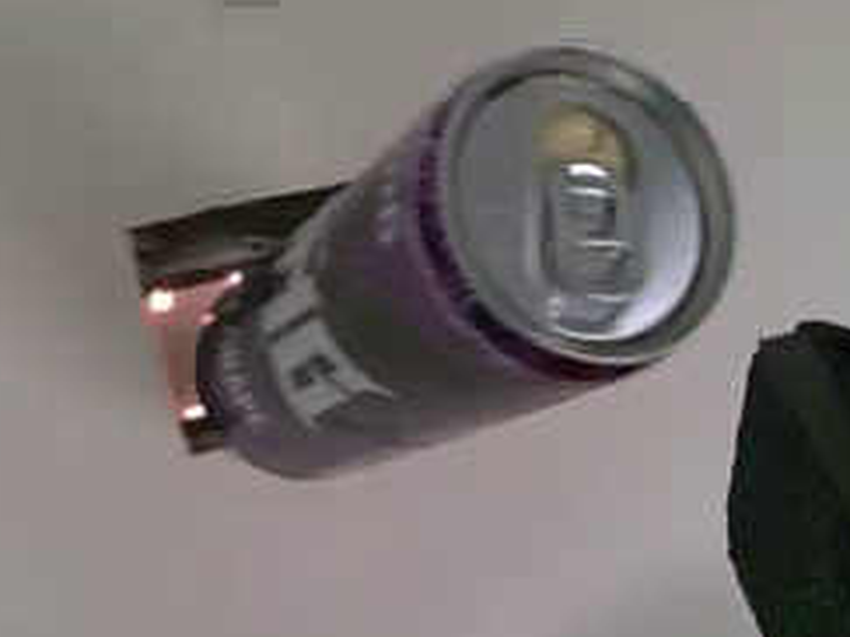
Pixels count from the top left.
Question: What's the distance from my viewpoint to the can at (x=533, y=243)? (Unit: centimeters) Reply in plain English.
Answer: Along the camera's viewing axis, the can at (x=533, y=243) is 21.9 cm out.

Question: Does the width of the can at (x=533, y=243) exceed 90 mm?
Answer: no

